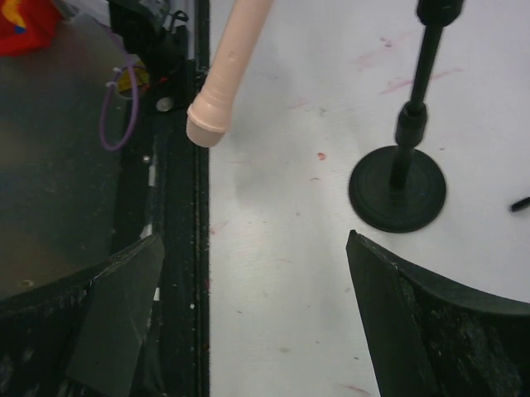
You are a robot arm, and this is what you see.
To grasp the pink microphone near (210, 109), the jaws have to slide left.
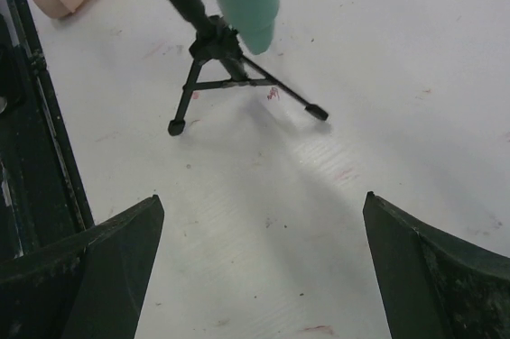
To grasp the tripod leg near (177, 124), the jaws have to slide left.
